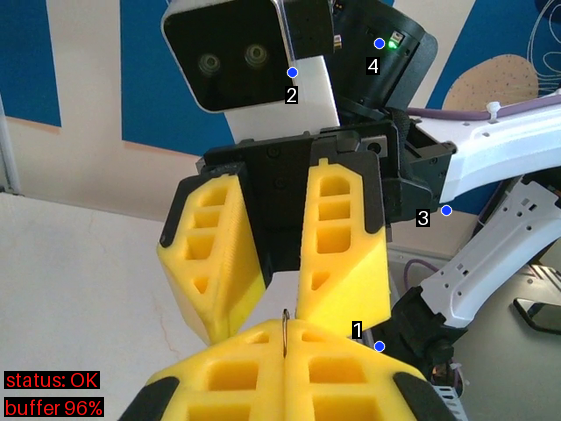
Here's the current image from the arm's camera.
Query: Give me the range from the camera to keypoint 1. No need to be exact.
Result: 51cm
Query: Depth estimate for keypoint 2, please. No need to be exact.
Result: 14cm
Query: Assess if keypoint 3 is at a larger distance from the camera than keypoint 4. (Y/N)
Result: Y
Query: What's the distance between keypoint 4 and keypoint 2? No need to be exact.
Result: 9cm
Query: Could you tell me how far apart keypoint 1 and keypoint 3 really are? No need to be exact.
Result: 39cm
